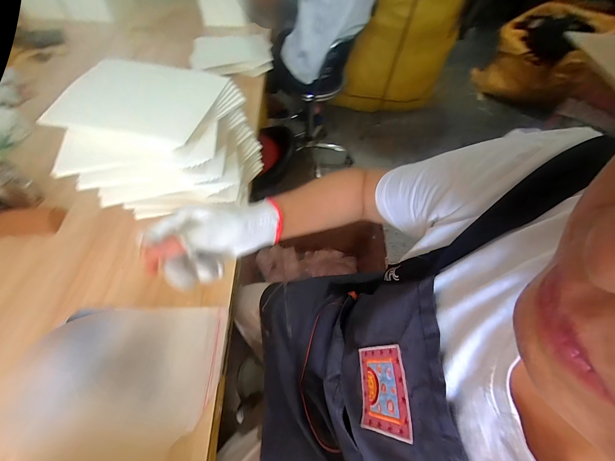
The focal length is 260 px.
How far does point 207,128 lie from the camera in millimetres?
443

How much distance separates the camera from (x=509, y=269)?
7.17 inches

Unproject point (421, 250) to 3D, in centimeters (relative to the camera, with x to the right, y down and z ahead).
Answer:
(12.0, 2.2, 27.4)

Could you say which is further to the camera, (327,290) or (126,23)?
(126,23)

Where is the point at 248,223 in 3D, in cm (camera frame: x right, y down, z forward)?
(-6.3, -0.7, 27.7)

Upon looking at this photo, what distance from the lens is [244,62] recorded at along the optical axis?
900mm

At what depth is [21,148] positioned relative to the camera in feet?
2.301

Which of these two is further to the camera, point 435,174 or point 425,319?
point 435,174

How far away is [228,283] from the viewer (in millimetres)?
530

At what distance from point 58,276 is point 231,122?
1.602 feet

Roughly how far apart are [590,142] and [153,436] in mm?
627

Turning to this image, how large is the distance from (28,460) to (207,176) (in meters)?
0.487

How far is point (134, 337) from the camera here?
0.478 meters

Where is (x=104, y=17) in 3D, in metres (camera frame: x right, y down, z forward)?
(-0.815, -0.855, 1.042)

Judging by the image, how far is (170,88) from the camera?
491 millimetres

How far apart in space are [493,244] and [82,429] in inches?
24.04

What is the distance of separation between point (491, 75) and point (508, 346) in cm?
244.7

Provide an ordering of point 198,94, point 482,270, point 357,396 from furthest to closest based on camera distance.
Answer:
point 198,94 → point 357,396 → point 482,270

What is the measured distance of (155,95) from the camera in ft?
1.588

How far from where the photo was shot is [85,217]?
1.981 feet

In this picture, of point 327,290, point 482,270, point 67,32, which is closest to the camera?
point 482,270

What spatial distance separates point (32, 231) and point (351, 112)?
193.6cm

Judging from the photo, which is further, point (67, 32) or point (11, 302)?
point (67, 32)
